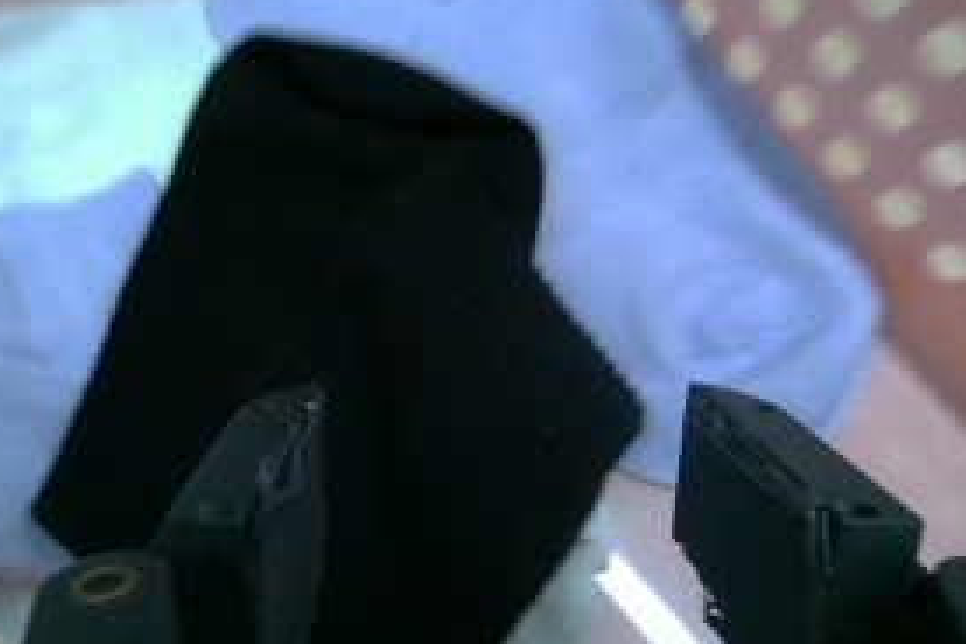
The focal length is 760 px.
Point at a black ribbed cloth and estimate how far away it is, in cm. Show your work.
Location: (330, 271)
Edge pixels: (105, 339), (571, 539)
Apparent span = √((571 − 105)² + (539 − 339)²) = 507 px
Actual span ≈ 9.9 cm
Depth = focal length × actual span ÷ apparent span = 760 × 9.9 ÷ 507 = 14.8 cm
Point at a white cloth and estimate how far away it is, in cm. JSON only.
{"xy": [698, 267], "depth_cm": 16.7}
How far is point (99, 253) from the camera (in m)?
0.164
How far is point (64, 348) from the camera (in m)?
0.154
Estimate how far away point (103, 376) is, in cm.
14.9
